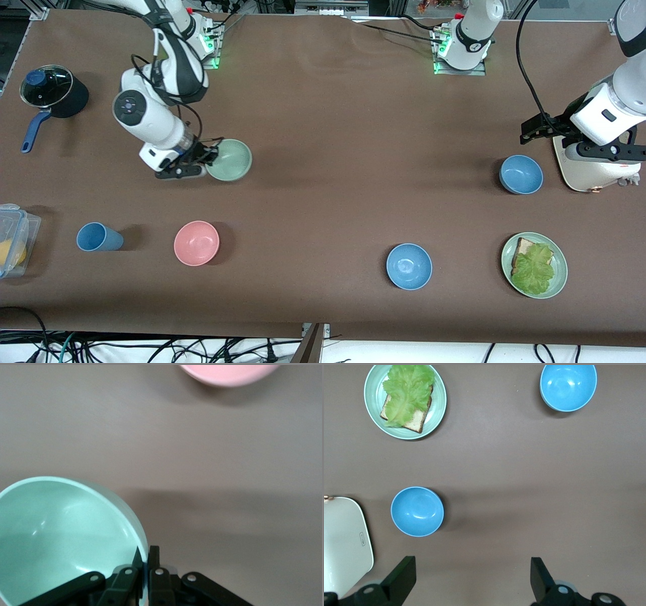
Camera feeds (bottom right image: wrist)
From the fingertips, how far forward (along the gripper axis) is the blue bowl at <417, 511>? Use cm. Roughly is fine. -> around 37 centimeters
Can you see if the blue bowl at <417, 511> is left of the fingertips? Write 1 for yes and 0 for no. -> 1
